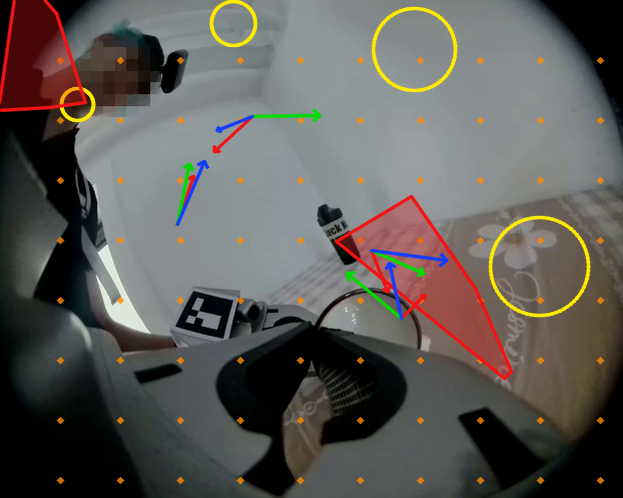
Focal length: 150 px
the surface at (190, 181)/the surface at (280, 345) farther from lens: The surface at (190, 181).
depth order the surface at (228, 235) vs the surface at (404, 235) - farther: The surface at (228, 235).
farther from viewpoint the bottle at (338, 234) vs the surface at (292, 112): The surface at (292, 112).
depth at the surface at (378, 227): 24.3 inches.
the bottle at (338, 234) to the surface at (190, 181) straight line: 27.7 inches.
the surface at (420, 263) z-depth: 11.2 inches.
